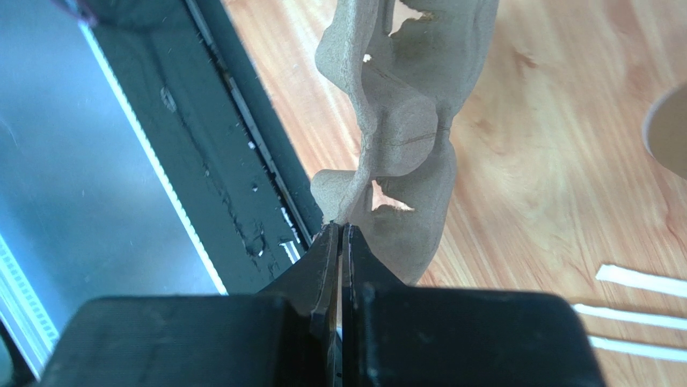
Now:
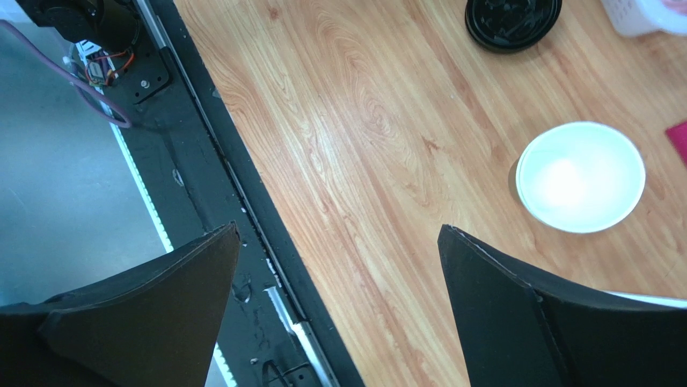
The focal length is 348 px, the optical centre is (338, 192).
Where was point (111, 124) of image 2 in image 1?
[81, 25]
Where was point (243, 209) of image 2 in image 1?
[251, 144]
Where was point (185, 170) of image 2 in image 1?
[176, 89]
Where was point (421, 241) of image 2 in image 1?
[488, 202]
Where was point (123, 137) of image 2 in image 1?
[97, 42]
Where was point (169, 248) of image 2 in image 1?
[168, 186]
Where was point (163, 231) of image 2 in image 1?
[159, 165]
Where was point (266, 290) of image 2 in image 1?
[282, 245]
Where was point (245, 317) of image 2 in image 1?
[259, 273]
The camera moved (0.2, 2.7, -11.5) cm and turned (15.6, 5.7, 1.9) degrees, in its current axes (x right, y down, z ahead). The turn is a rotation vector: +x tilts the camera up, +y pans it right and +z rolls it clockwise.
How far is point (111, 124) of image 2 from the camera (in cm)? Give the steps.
In image 1: (81, 25)
Lens distortion: small
With the camera's turn undone = (81, 25) rotated by (-15.6, -5.7, -1.9) degrees = (45, 131)
Shift in x = 45 - 111 = -66 px
Pixels from centre = 45 - 338 = -293 px
Depth = (focal length * move right - pixels from centre * move ahead) / shift = (348 * 0.2 - (-293) * (-11.5)) / (-66) = (69.6 - 3369.5) / (-66) = -3299.9 / (-66) = 50.0 cm
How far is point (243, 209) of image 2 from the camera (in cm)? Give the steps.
In image 1: (251, 144)
Lens distortion: small
With the camera's turn undone = (251, 144) rotated by (-15.6, -5.7, -1.9) degrees = (213, 243)
Shift in y = 243 - 209 = 34 px
Pixels from centre = 243 - 192 = 51 px
Depth = (focal length * move down - pixels from centre * move ahead) / shift = (348 * 2.7 - 51 * (-11.5)) / 34 = (939.6 - (-586.5)) / 34 = 1526.1 / 34 = 44.9 cm
